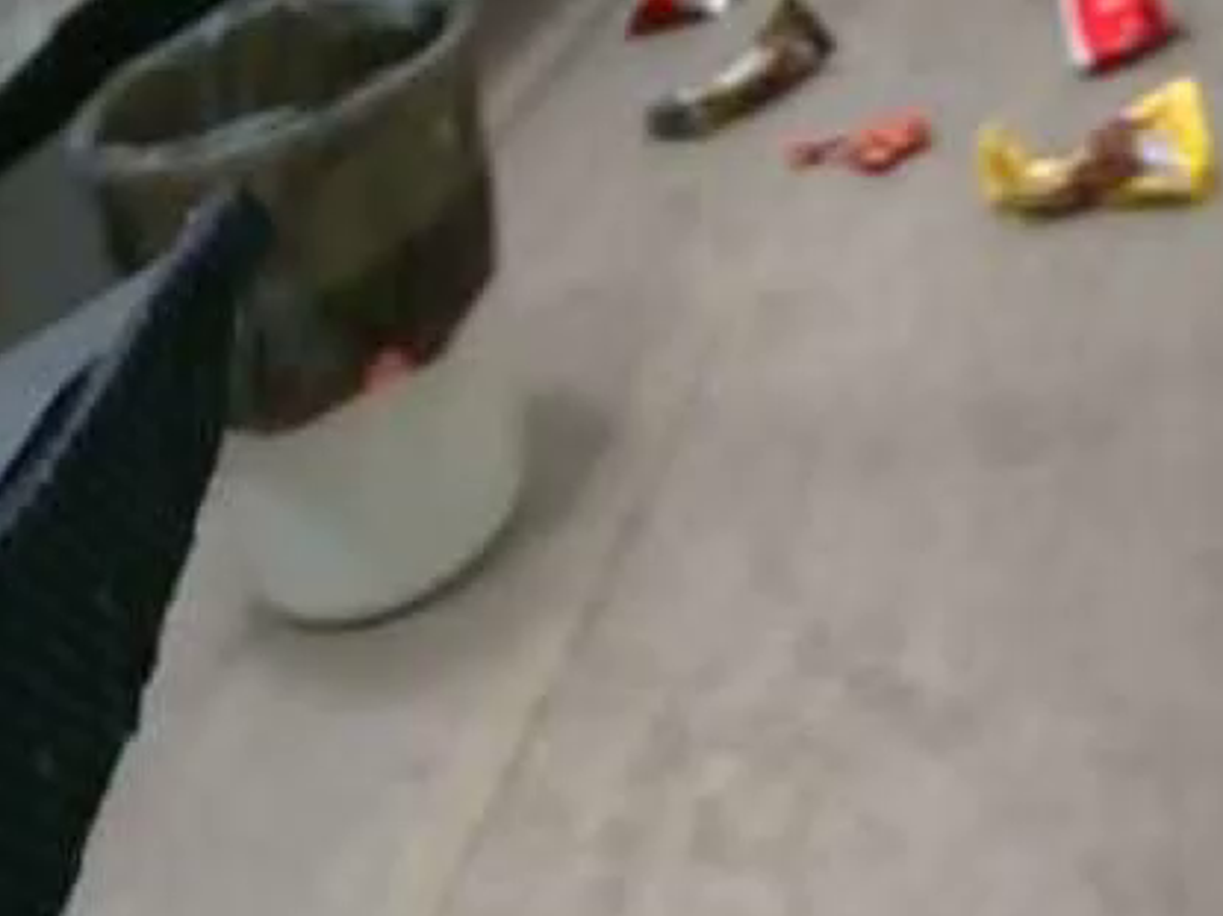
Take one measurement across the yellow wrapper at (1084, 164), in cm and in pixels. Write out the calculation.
True size ≈ 17.8 cm
Edges: (981, 189), (1211, 135)
Size in pixels = √((1211 - 981)² + (189 - 135)²) = 236 px
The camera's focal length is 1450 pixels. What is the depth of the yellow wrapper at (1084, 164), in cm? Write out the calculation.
Distance from the camera = focal length · true size / size in pixels = 1450 · 17.8 / 236 = 109.4 cm
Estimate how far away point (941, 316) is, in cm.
105.9
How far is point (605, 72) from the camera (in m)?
1.573
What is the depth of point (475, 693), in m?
0.845
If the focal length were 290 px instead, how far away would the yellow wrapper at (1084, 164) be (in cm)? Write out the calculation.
Distance from the camera = focal length · true size / size in pixels = 290 · 17.8 / 236 = 21.9 cm
